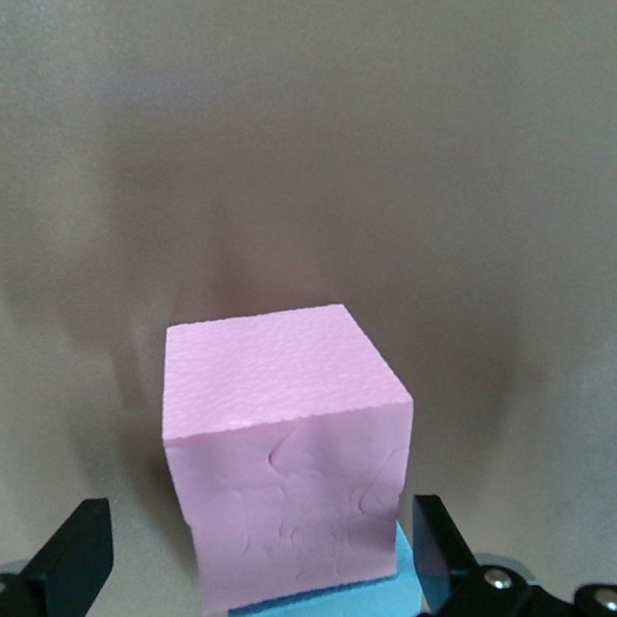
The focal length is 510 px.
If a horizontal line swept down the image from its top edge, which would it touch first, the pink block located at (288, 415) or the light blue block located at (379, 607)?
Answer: the pink block
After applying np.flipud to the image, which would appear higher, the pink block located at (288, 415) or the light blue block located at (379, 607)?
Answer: the light blue block
